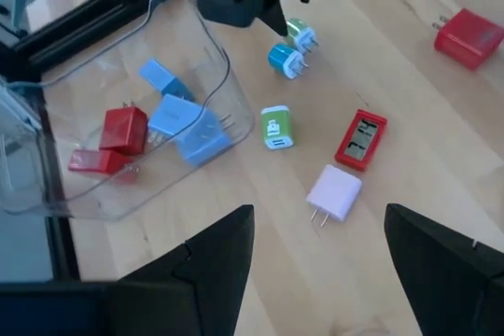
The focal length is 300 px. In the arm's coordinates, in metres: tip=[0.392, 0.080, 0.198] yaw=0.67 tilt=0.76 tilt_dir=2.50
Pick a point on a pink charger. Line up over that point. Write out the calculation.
Pink charger: at (335, 194)
Going straight down, the gripper lands at: (356, 259)
Gap right in the picture ≈ -0.015 m
Gap up in the picture ≈ 0.060 m
Picture right, in the arm's axes = (cos(yaw), sin(yaw)) = (cos(0.67), sin(0.67)) = (0.784, 0.621)
Picture up, in the arm's axes = (-sin(yaw), cos(yaw)) = (-0.621, 0.784)
Move = gap right · picture right + gap up · picture up = -0.015 · (0.784, 0.621) + 0.060 · (-0.621, 0.784) = (-0.049, 0.038) m
New position = tip + move = (0.392, 0.080) + (-0.049, 0.038) = (0.343, 0.118) m
Length of the move = √((-0.049)² + 0.038²) = 0.062 m
Lined up before moving (within 0.02 m)? 0.062 ≥ 0.02, so no
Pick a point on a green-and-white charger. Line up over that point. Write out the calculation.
Green-and-white charger: at (276, 126)
Going straight down, the gripper lands at: (356, 259)
Gap right in the picture ≈ -0.075 m
Gap up in the picture ≈ 0.139 m
Picture right, in the arm's axes = (cos(yaw), sin(yaw)) = (cos(0.67), sin(0.67)) = (0.784, 0.621)
Picture up, in the arm's axes = (-sin(yaw), cos(yaw)) = (-0.621, 0.784)
Move = gap right · picture right + gap up · picture up = -0.075 · (0.784, 0.621) + 0.139 · (-0.621, 0.784) = (-0.145, 0.062) m
New position = tip + move = (0.392, 0.080) + (-0.145, 0.062) = (0.247, 0.142) m
Length of the move = √((-0.145)² + 0.062²) = 0.158 m
Lined up before moving (within 0.02 m)? 0.158 ≥ 0.02, so no
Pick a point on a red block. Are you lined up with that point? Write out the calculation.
Red block: at (359, 140)
Going straight down, the gripper lands at: (356, 259)
Gap right in the picture ≈ 0.013 m
Gap up in the picture ≈ 0.123 m
Picture right, in the arm's axes = (cos(yaw), sin(yaw)) = (cos(0.67), sin(0.67)) = (0.784, 0.621)
Picture up, in the arm's axes = (-sin(yaw), cos(yaw)) = (-0.621, 0.784)
Move = gap right · picture right + gap up · picture up = 0.013 · (0.784, 0.621) + 0.123 · (-0.621, 0.784) = (-0.066, 0.105) m
New position = tip + move = (0.392, 0.080) + (-0.066, 0.105) = (0.326, 0.185) m
Length of the move = √((-0.066)² + 0.105²) = 0.124 m
Lined up (within 0.02 m)? 0.124 ≥ 0.02, so no
